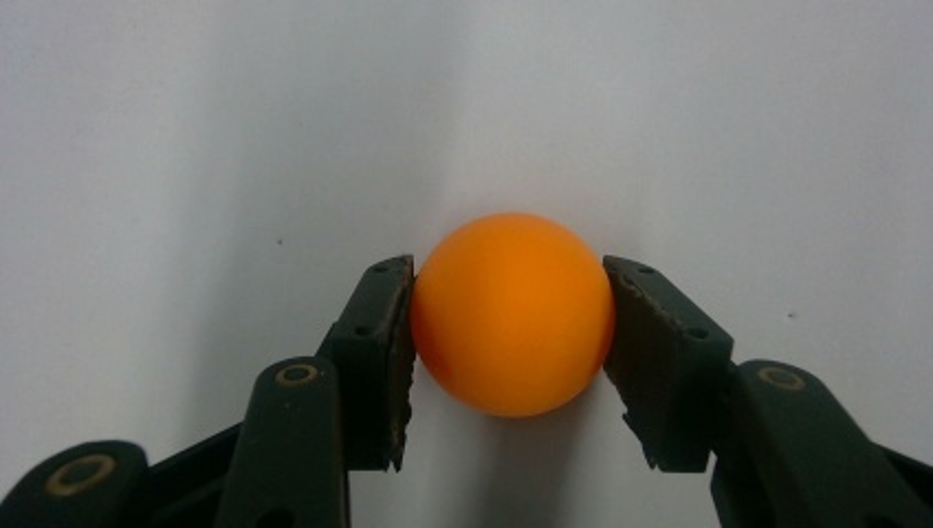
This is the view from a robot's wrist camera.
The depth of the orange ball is 3 inches.
